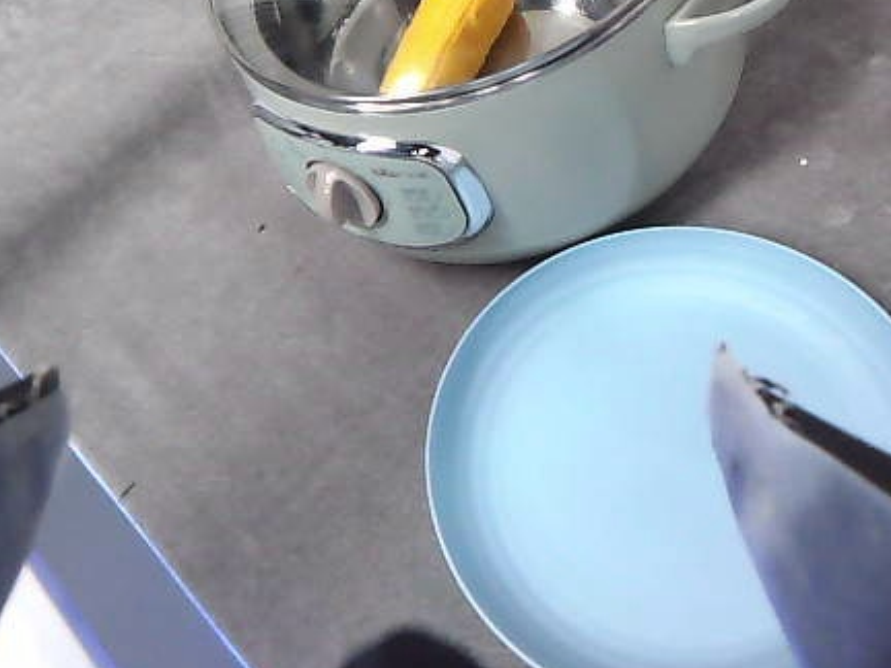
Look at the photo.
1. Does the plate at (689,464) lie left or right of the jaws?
right
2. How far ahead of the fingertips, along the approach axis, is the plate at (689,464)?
8.0 in
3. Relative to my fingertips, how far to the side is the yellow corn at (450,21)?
1.1 in right
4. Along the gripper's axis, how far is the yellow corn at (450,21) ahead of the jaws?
13.9 in
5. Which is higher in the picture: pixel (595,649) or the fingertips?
the fingertips
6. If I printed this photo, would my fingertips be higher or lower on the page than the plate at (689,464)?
higher
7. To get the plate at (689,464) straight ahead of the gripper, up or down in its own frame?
down
